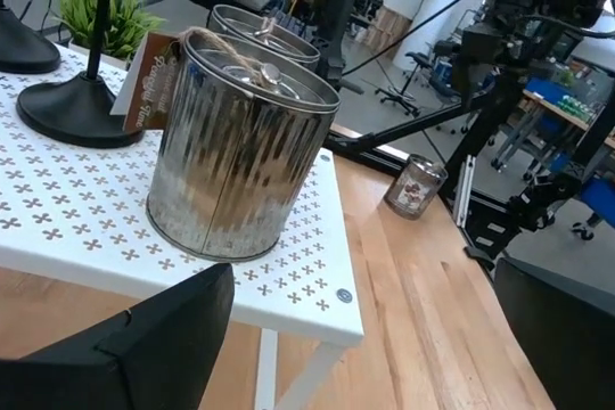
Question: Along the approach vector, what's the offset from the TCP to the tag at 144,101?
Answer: 8.6 cm

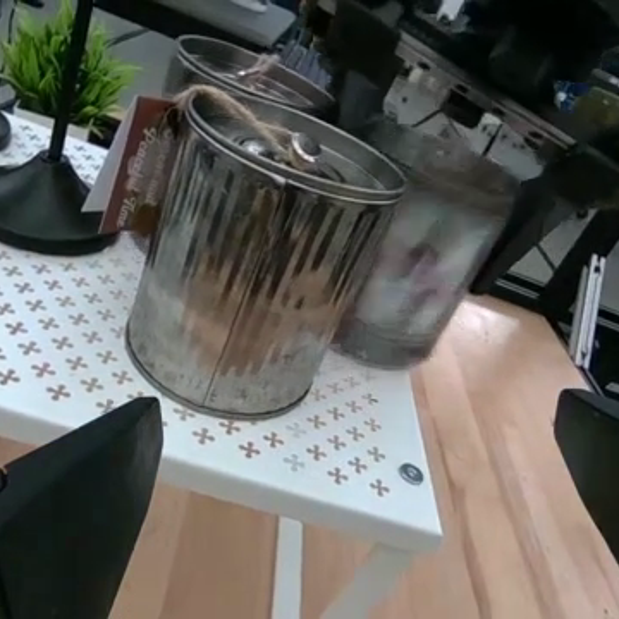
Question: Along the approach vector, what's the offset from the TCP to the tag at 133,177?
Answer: 9.6 cm

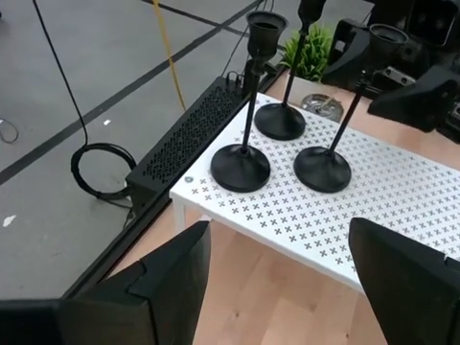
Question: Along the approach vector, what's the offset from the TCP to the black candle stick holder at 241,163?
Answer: 22.5 cm

